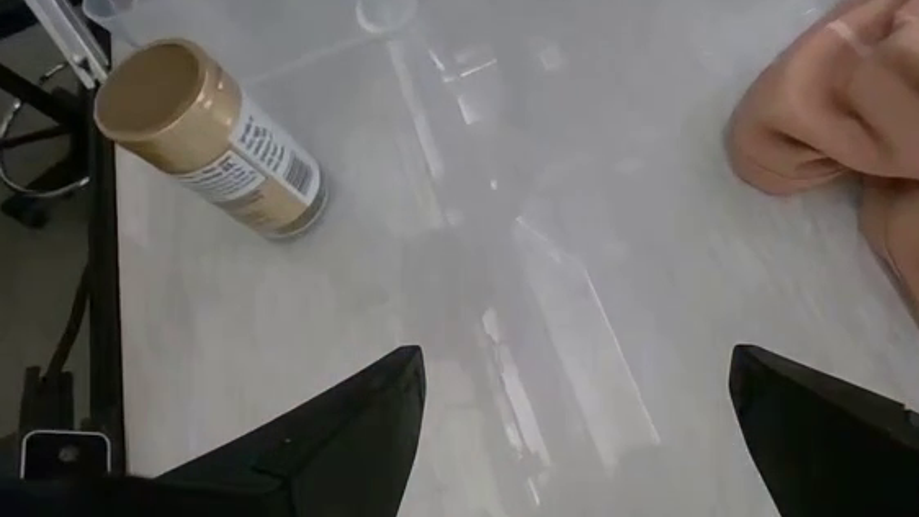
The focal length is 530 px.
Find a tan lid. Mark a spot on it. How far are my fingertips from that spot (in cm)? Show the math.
Where the fingertips would meet: at (586, 367), depth ≈ 10.9 cm
Tan lid: at (169, 95), depth ≈ 23.9 cm
Forward = object depth - fingertip depth = 23.9 - 10.9 = 13.0 cm
Right of the fingertips ≈ -17.7 cm
Down from the fingertips ≈ -10.1 cm
Total distance = √(forward² + right² + down²) = √(13.0² + (-17.7)² + (-10.1)²) = 24.2 cm
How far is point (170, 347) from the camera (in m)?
0.326
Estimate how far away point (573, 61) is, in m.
0.346
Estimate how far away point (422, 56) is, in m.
0.371
